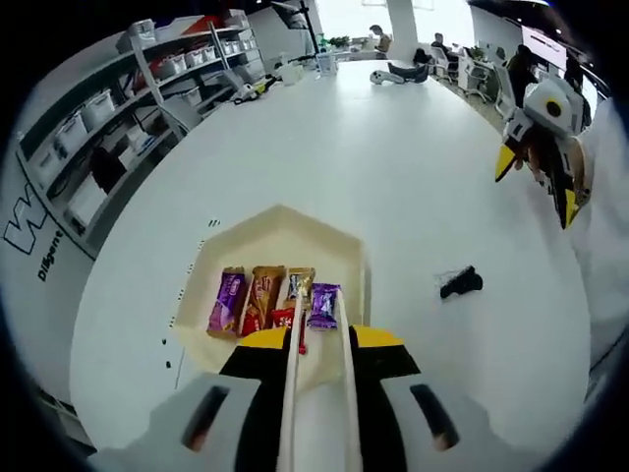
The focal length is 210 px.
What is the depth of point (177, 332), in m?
0.164
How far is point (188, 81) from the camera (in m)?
2.005
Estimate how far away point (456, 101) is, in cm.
44.3
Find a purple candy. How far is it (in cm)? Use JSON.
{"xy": [324, 292], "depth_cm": 18.4}
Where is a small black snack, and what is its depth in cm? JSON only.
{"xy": [468, 280], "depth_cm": 16.1}
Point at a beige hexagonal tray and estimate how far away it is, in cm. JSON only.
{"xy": [280, 236], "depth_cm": 24.4}
